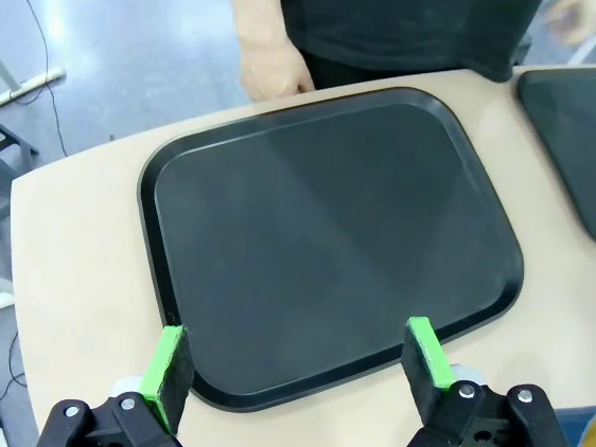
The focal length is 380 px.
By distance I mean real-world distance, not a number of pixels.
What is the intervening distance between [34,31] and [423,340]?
232.2cm

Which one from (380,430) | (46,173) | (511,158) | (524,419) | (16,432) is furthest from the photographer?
(16,432)

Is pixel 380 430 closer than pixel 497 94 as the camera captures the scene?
Yes

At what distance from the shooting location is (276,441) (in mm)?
288

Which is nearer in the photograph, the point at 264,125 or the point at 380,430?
the point at 380,430

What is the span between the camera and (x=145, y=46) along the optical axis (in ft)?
4.96

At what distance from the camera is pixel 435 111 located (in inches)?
15.87

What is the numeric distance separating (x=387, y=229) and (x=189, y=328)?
20.1 centimetres

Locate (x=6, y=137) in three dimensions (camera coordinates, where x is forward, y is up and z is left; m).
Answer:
(1.166, 0.339, 1.135)

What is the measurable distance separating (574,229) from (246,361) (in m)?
0.39

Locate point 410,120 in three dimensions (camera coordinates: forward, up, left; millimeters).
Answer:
(400, 114, -124)

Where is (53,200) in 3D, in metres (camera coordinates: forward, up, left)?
(0.345, 0.024, 0.256)

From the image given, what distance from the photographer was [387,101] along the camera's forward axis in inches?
15.91

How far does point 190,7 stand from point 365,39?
5.137ft

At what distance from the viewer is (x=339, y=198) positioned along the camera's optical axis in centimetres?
36.2

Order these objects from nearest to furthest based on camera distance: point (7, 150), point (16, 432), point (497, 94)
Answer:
1. point (497, 94)
2. point (16, 432)
3. point (7, 150)

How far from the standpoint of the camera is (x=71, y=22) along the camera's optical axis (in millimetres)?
1561

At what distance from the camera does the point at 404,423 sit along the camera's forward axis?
0.30m

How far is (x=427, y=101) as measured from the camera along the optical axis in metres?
0.40

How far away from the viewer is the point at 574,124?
16.78 inches

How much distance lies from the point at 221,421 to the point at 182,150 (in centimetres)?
25.6

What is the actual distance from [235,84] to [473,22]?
1.21 metres

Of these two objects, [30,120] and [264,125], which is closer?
[264,125]
